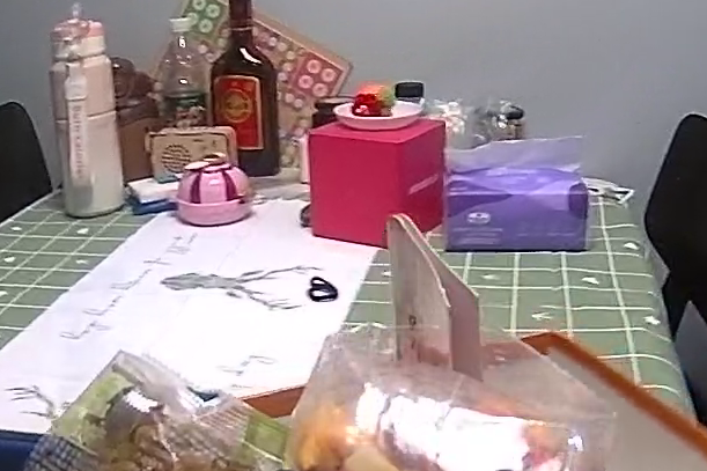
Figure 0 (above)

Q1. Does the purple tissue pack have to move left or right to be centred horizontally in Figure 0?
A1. Left.

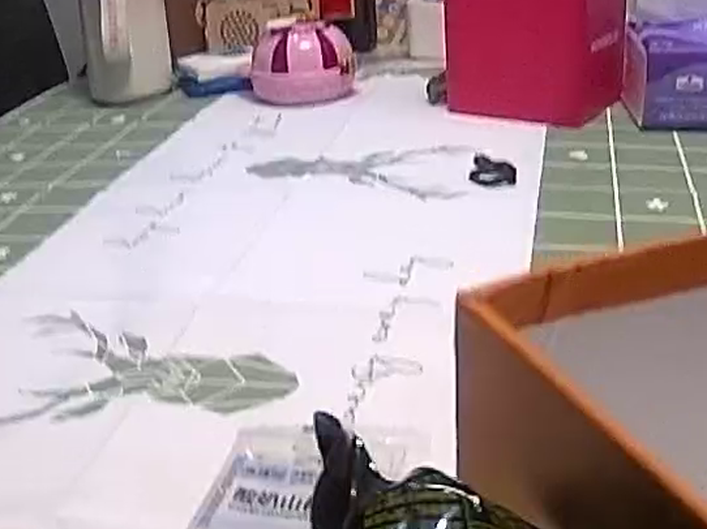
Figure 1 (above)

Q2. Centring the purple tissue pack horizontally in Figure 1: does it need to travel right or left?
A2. Left.

